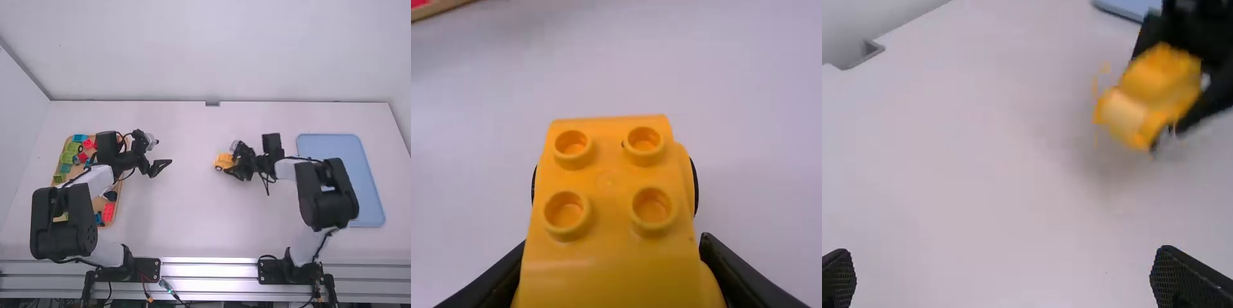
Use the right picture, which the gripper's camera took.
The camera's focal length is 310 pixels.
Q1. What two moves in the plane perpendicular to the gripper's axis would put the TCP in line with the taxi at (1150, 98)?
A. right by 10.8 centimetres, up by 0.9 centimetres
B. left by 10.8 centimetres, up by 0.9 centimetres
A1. A.

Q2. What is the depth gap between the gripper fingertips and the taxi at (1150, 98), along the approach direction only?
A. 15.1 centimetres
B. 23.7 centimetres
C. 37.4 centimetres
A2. A.

